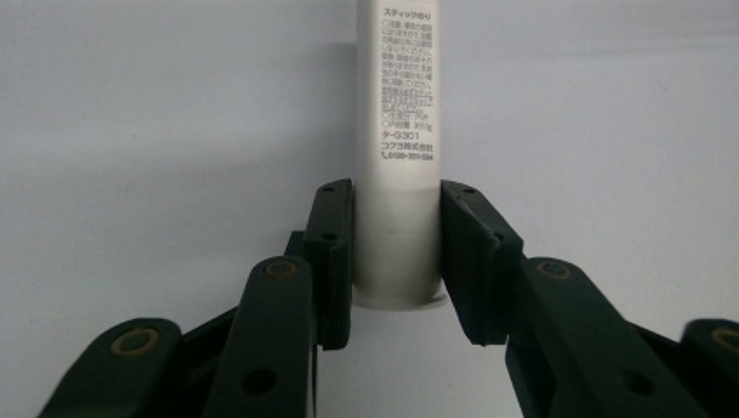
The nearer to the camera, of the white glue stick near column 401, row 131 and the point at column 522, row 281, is the point at column 522, row 281.
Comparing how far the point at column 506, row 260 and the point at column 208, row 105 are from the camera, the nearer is the point at column 506, row 260.
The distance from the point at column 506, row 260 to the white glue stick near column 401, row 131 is 4.2 cm.
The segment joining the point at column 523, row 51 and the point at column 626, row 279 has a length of 10.8 cm.
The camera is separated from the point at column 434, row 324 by 13.9 cm.
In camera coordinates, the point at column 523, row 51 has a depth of 15.0 cm.
